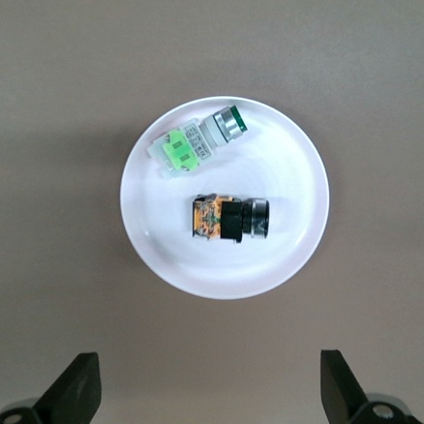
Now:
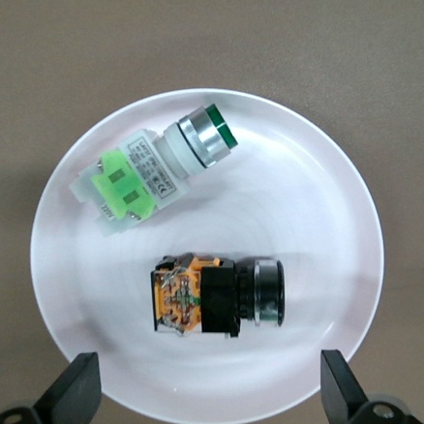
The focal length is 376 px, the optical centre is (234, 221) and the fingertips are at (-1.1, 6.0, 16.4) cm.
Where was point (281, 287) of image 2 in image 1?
[267, 215]
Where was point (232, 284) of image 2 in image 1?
[239, 211]
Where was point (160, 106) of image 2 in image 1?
[202, 104]
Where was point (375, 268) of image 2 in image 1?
[323, 209]
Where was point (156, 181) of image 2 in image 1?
[199, 149]
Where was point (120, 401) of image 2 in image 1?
[169, 279]
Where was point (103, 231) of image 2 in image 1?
[165, 177]
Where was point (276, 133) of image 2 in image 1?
[271, 123]
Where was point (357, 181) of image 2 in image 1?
[316, 156]
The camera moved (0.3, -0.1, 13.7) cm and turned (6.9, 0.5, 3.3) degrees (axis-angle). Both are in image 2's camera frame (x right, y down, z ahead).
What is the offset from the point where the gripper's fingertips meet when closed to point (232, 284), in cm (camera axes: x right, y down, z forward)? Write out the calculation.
Same point in image 1: (239, 211)
Lens distortion: small
Without the rotation = (239, 211) rotated by (-6.9, -0.5, -3.3) degrees = (236, 256)
Parallax in y = 256 - 284 = -28 px
Pixels from centre = 256 - 221 = 35 px
Depth = (focal length · move down - pixels from centre · move ahead) / parallax = (376 · (-0.1) - 35 · 13.7) / (-28) = (-37.6 - 479.5) / (-28) = -517.1 / (-28) = 18.5 cm
Right of the camera = (x - centre x) · depth / focal length = (232 - 234) · 18.5 / 376 = -0.1 cm
Down from the camera = (y - centre y) · depth / focal length = (284 - 221) · 18.5 / 376 = 3.1 cm
Offset = (right, down, depth) - fingertips = (-0.1, 3.1, 18.5) - (-1.1, 6.0, 16.4) = (1.0, -2.9, 2.1) cm
Would closing now pinch that exact spot? no
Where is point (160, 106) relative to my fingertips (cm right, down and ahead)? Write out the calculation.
Same point in image 1: (202, 104)
Lens distortion: small
Without the rotation = (202, 104) rotated by (-6.9, -0.5, -3.3) degrees = (194, 154)
Parallax in y = 154 - 106 = 48 px
Pixels from centre = 154 - 221 = -67 px
Depth = (focal length · move down - pixels from centre · move ahead) / parallax = (376 · (-0.1) - (-67) · 13.7) / 48 = (-37.6 - (-917.9)) / 48 = 880.3 / 48 = 18.3 cm
Right of the camera = (x - centre x) · depth / focal length = (160 - 234) · 18.3 / 376 = -3.6 cm
Down from the camera = (y - centre y) · depth / focal length = (106 - 221) · 18.3 / 376 = -5.6 cm
Offset = (right, down, depth) - fingertips = (-3.6, -5.6, 18.3) - (-1.1, 6.0, 16.4) = (-2.5, -11.6, 1.9) cm
Would closing now pinch that exact spot? no
